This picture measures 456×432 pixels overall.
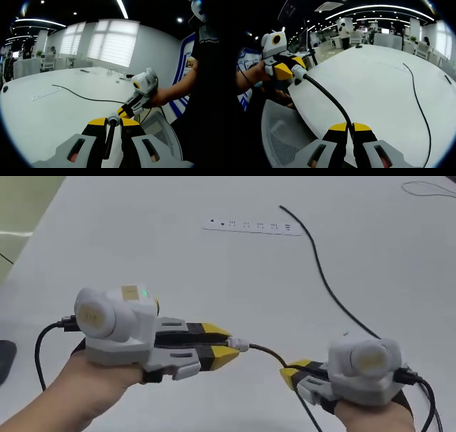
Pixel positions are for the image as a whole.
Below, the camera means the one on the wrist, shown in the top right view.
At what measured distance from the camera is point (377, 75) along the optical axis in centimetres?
39.6

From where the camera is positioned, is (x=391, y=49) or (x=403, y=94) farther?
(x=391, y=49)

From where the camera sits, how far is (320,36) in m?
4.535

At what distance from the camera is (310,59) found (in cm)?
179.3

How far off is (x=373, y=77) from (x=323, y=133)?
353 mm

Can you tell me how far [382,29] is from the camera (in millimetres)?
2324

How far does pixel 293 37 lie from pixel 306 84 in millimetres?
5988

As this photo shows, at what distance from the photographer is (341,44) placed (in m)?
3.678

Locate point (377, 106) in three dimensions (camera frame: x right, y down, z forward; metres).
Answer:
(0.113, 0.075, 0.256)

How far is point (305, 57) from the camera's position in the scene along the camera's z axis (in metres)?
0.534

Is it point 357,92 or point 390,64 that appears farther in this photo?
point 390,64

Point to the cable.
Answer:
[326, 94]

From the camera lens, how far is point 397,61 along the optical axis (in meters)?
0.493

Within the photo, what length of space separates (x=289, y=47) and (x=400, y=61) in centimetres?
592.3

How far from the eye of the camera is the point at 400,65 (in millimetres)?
448

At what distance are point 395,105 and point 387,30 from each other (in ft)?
11.942

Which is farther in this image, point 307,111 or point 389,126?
point 307,111

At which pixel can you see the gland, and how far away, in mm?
(298, 71), 107 mm

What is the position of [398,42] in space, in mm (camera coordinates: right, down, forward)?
(729, -630, 717)
